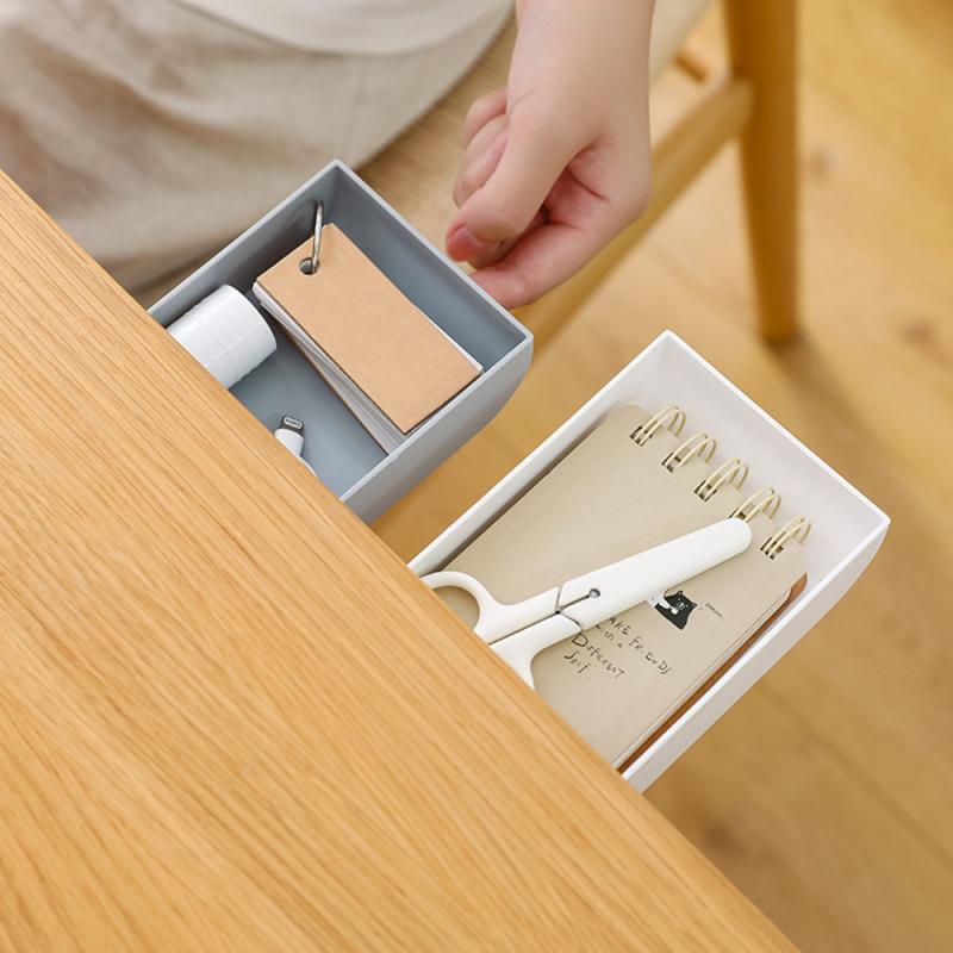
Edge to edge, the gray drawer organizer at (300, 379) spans 3.5 in.
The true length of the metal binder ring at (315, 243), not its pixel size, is 1.0 in.
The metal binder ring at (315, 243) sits 26.3 in from the camera.
